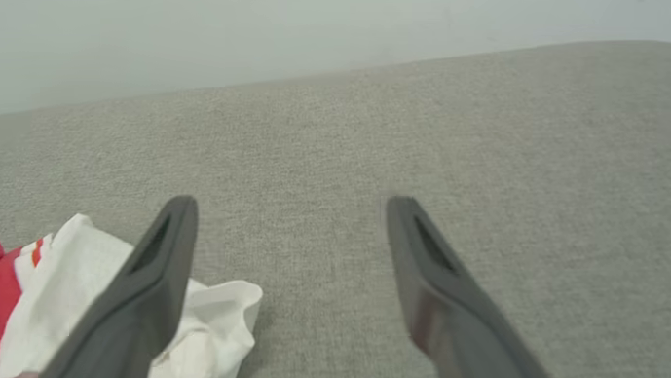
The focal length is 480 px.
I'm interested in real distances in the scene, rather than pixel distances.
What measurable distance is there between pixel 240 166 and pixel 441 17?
1.207 feet

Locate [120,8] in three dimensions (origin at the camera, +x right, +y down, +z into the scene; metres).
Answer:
(-0.248, -0.210, 0.520)

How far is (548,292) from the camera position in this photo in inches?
7.85

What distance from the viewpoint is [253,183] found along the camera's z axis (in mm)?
264

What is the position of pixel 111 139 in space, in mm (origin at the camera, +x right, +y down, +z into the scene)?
(-161, -36, 325)

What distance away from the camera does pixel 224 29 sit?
542mm

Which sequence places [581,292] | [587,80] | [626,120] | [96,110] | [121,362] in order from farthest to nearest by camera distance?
[96,110]
[587,80]
[626,120]
[581,292]
[121,362]

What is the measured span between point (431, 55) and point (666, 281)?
420 mm

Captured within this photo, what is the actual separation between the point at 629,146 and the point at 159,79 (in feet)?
1.64

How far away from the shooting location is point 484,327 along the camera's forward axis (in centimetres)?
7.8

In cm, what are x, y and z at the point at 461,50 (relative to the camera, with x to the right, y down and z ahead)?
(14.6, -16.3, 57.1)

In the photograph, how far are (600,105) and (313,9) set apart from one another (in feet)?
1.08

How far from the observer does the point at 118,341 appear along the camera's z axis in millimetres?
68

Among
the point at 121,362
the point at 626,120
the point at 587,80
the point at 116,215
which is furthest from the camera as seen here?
the point at 587,80

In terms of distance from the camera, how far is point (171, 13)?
1.727 feet

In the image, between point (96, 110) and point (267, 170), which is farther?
point (96, 110)

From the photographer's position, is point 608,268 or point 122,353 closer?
point 122,353

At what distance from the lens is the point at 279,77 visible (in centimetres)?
57.9

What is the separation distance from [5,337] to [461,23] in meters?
0.53

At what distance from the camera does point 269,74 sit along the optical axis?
0.58 metres

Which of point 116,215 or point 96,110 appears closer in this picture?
point 116,215

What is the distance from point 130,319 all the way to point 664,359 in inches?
7.31

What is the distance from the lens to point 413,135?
0.29m
